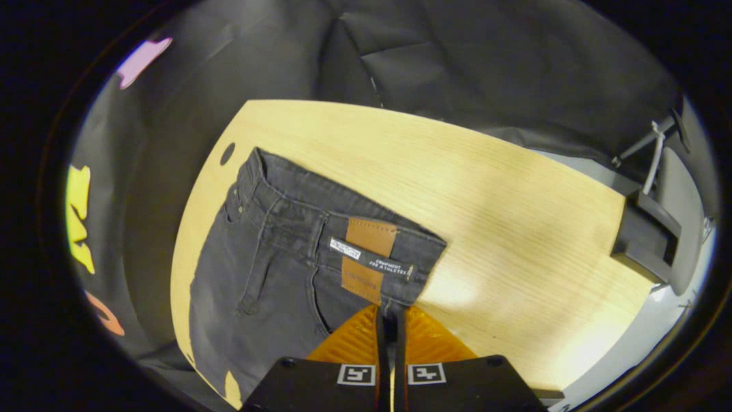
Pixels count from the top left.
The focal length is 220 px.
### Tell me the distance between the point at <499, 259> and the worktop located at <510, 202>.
4 cm

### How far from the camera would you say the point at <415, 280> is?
13 cm

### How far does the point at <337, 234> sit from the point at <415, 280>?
7 cm

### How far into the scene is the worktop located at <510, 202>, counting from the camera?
12 cm

